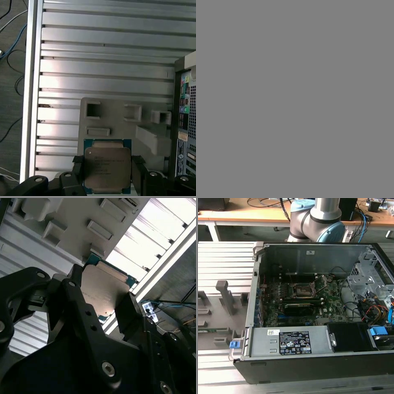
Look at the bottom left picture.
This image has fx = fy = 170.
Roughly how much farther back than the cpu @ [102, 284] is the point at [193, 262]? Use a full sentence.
The distance from the camera to the point at [193, 262] exceeds that to the cpu @ [102, 284] by 1.118 m.
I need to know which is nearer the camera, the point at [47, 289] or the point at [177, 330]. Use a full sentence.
Depth-wise, of the point at [47, 289] and the point at [177, 330], the nearer is the point at [47, 289].
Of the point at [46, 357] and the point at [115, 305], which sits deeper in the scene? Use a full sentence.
Between the point at [115, 305] and the point at [46, 357], the one that lies farther from the camera is the point at [115, 305].
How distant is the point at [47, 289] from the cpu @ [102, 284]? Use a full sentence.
The distance separating the cpu @ [102, 284] and the point at [47, 289] is roughly 0.052 m.
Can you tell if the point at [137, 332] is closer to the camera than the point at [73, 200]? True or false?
True
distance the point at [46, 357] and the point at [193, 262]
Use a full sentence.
The distance separating the point at [46, 357] and the point at [193, 262] is roughly 1.423 m.
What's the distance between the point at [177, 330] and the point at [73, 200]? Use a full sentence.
The distance from the point at [177, 330] to the point at [73, 200] is 1.555 m.
